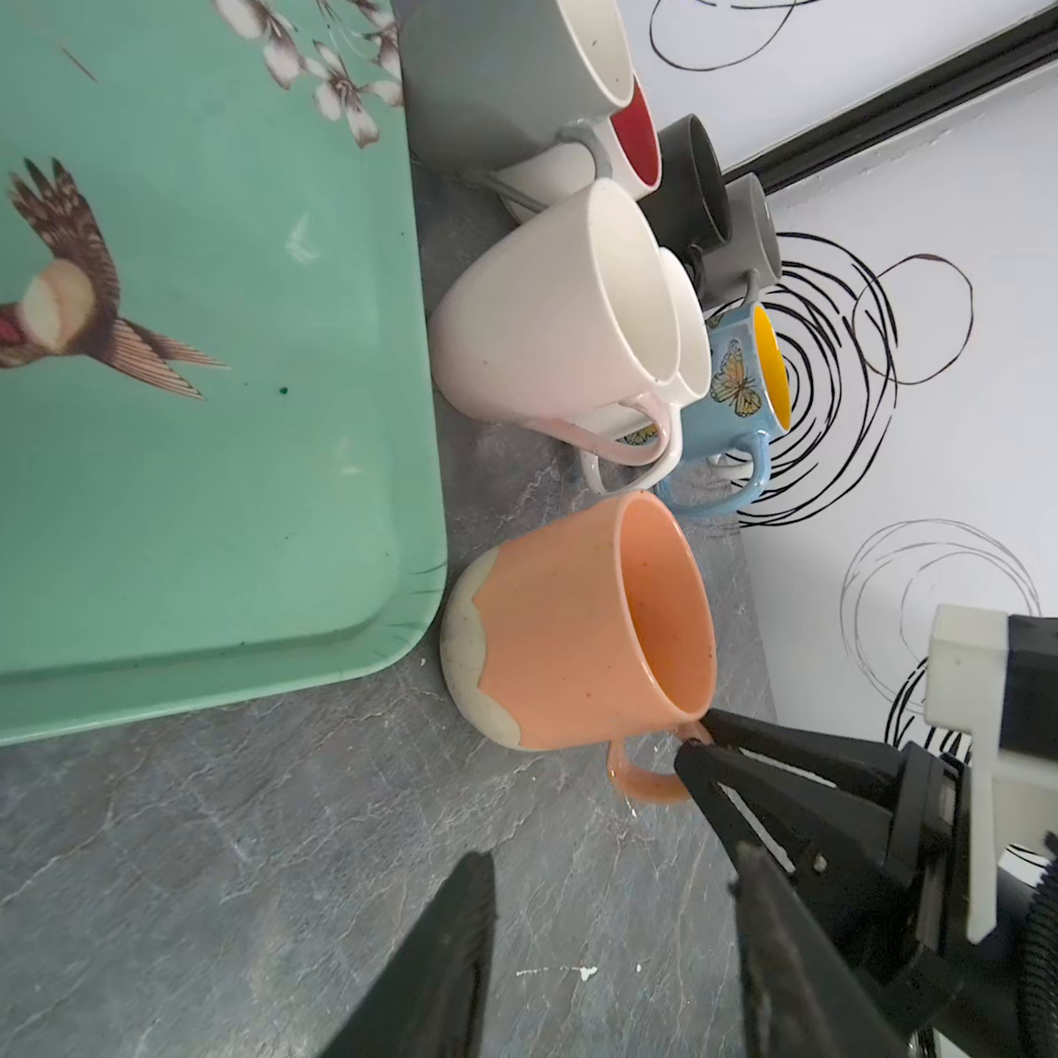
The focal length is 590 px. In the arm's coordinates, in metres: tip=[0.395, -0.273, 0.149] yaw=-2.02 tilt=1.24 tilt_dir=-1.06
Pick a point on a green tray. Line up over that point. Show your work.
Green tray: pixel (143, 503)
Going straight down, the gripper lands at: (169, 848)
Gap right in the picture ≈ -0.032 m
Gap up in the picture ≈ 0.082 m
Picture right, in the arm's axes = (cos(yaw), sin(yaw)) = (cos(-2.02), sin(-2.02)) = (-0.434, -0.901)
Picture up, in the arm's axes = (-sin(yaw), cos(yaw)) = (0.901, -0.434)
Move = gap right * picture right + gap up * picture up = -0.032 * (-0.434, -0.901) + 0.082 * (0.901, -0.434) = (0.088, -0.007) m
Goal = tip + move = (0.395, -0.273) + (0.088, -0.007) = (0.483, -0.280) m
Length of the move = sqrt(0.088^2 + (-0.007)^2) = 0.088 m
Already lined up (within 0.02 m)? 0.088 >= 0.02, so no
